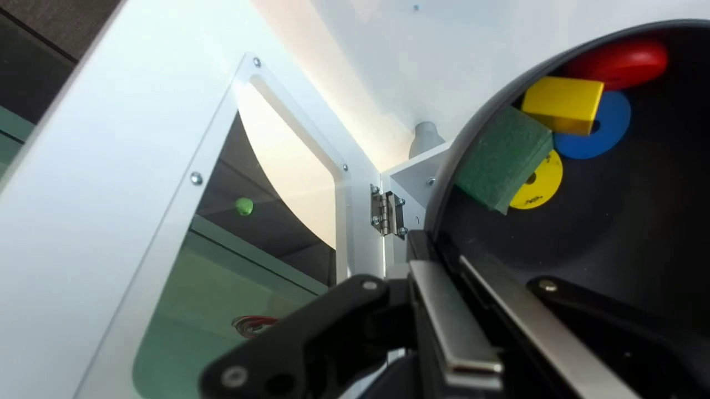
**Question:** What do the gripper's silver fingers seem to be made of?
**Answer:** metal

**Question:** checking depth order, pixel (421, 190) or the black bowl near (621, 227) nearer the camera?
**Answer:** The black bowl near (621, 227).

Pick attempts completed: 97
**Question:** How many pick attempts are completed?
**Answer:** 97 attempts

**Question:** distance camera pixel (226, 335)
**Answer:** 211.0 cm.

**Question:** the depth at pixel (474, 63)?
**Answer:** 36.7 cm.

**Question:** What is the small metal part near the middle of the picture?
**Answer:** a hinge

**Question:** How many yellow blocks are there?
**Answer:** one

